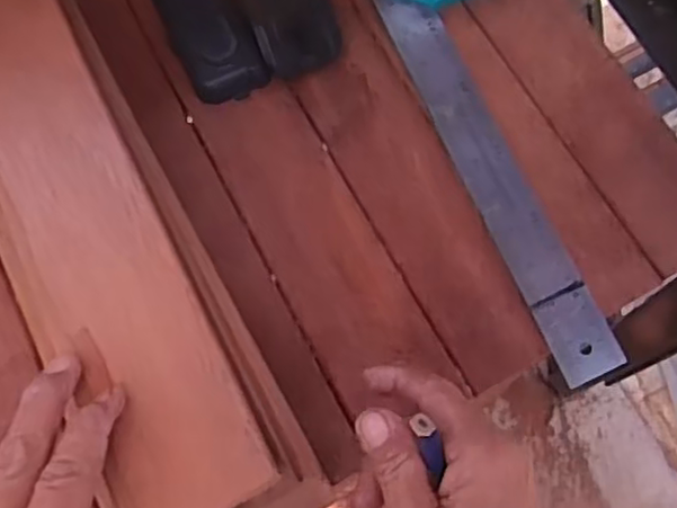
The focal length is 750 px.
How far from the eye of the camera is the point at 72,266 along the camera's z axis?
37.7 centimetres

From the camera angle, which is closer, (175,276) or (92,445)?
(92,445)

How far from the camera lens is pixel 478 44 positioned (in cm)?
48.6

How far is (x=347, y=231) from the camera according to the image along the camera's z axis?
45.8 cm

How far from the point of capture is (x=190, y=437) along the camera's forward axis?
34.2cm

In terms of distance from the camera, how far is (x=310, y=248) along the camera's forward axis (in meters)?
0.46

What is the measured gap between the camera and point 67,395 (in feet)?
1.11

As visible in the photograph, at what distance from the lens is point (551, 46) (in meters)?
0.48

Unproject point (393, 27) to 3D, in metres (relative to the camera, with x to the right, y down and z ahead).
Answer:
(0.037, -0.151, 0.490)

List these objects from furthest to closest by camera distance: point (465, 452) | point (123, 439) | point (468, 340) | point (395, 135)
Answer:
point (395, 135) > point (468, 340) > point (123, 439) > point (465, 452)

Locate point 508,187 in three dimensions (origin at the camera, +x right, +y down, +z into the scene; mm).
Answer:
(105, -41, 449)

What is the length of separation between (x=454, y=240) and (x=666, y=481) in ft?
2.93

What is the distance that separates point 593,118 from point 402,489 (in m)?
0.27

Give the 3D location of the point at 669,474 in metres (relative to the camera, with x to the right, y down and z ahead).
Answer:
(0.518, 0.346, 1.132)

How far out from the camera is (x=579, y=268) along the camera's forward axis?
0.43 m

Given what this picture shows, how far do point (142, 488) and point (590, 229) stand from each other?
279 millimetres

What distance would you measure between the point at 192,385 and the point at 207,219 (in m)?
0.15

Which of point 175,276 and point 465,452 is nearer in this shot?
point 465,452

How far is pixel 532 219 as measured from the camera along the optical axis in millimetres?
441

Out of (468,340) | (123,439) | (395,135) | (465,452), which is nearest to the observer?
(465,452)

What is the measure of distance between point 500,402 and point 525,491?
93.4 centimetres

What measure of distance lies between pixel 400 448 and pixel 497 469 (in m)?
0.04

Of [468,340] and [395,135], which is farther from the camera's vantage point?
[395,135]
